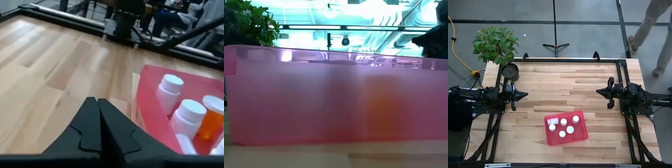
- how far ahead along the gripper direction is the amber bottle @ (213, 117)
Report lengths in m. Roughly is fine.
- 0.21m
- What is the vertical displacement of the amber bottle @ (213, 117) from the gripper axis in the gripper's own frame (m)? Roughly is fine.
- down 0.14m
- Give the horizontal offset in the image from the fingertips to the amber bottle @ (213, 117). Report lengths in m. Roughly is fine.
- right 0.21m
